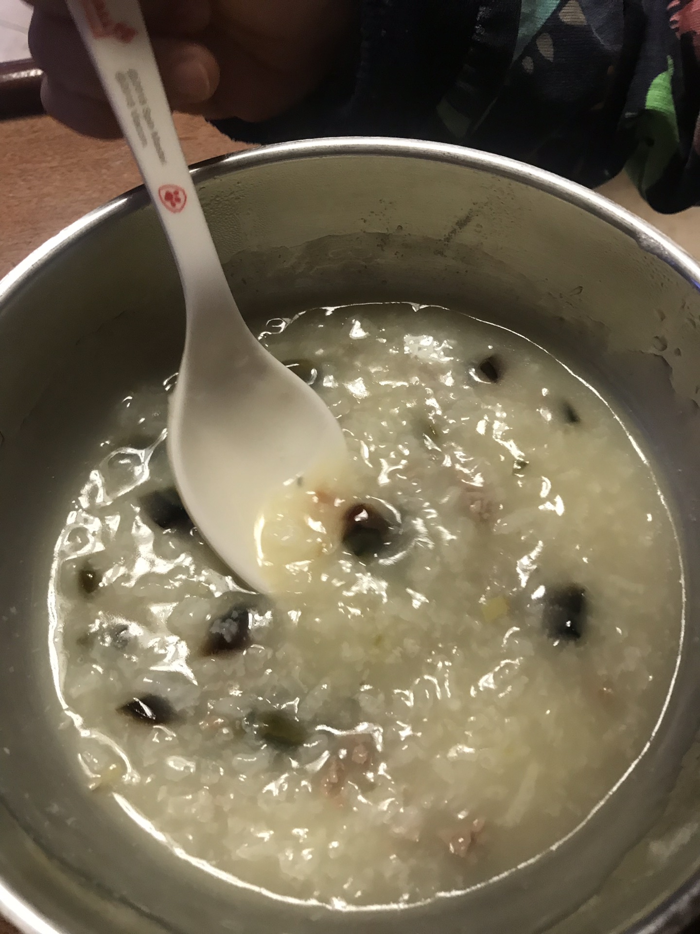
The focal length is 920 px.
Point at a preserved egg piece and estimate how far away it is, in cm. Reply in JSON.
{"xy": [566, 612], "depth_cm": 20.2}
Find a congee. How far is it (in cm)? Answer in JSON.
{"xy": [376, 622], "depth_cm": 20.0}
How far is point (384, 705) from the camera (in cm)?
19.4
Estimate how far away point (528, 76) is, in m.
0.213
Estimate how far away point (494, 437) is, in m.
0.224
